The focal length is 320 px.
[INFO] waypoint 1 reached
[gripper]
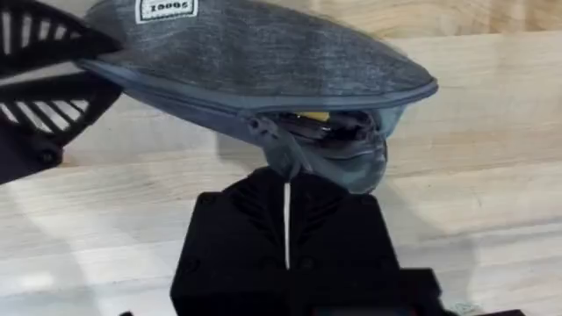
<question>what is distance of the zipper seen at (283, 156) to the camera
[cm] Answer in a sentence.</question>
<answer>From the lens, the zipper seen at (283, 156) is about 21.3 cm away.</answer>
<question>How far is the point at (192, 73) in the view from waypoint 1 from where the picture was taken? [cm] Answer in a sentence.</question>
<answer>The point at (192, 73) in the view from waypoint 1 sits 17.3 cm from the camera.</answer>
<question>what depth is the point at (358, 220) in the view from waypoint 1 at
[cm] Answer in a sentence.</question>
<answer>The camera sees the point at (358, 220) in the view from waypoint 1 at a depth of 12.8 cm.</answer>
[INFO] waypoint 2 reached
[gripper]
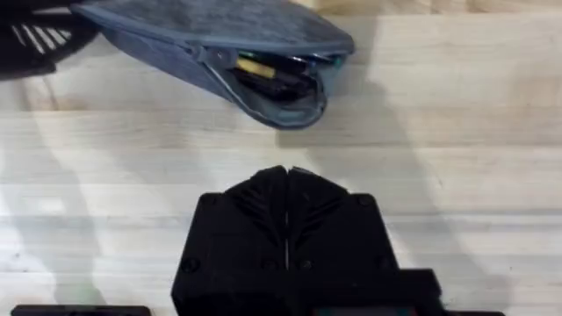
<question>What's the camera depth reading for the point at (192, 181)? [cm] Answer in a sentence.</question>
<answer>From the look of it, the point at (192, 181) is 38.2 cm from the camera.</answer>
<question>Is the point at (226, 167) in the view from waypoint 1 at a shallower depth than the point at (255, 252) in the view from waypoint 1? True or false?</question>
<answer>False.</answer>
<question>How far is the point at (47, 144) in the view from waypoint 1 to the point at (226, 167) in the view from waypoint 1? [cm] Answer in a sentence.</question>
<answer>In the real scene, the point at (47, 144) in the view from waypoint 1 and the point at (226, 167) in the view from waypoint 1 are separated by 15.8 cm, point to point.</answer>
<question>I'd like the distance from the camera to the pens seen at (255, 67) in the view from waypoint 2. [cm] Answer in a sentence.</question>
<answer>Along the camera's viewing axis, the pens seen at (255, 67) in the view from waypoint 2 is 29.6 cm out.</answer>
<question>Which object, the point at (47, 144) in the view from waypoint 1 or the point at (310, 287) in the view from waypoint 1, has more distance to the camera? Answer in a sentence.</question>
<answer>When the point at (47, 144) in the view from waypoint 1 and the point at (310, 287) in the view from waypoint 1 are compared by camera distance, the farther is the point at (47, 144) in the view from waypoint 1.</answer>
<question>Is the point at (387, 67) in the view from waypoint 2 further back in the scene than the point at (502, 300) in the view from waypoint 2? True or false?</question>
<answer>False.</answer>
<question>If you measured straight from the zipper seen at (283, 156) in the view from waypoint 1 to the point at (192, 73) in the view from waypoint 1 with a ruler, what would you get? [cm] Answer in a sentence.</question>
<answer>The Euclidean distance from the zipper seen at (283, 156) in the view from waypoint 1 to the point at (192, 73) in the view from waypoint 1 measures 7.7 cm.</answer>
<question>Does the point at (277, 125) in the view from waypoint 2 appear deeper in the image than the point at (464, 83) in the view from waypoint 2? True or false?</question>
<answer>False.</answer>
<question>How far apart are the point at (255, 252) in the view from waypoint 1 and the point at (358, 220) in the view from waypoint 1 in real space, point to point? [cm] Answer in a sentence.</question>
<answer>The point at (255, 252) in the view from waypoint 1 and the point at (358, 220) in the view from waypoint 1 are 4.3 cm apart.</answer>
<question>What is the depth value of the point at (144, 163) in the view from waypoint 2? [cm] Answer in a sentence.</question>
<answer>The camera depth at the point at (144, 163) in the view from waypoint 2 is 37.5 cm.</answer>
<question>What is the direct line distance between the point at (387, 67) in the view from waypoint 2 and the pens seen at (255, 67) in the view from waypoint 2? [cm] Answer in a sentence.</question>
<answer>The pens seen at (255, 67) in the view from waypoint 2 lies at a distance from the point at (387, 67) in the view from waypoint 2 of about 13.3 cm.</answer>
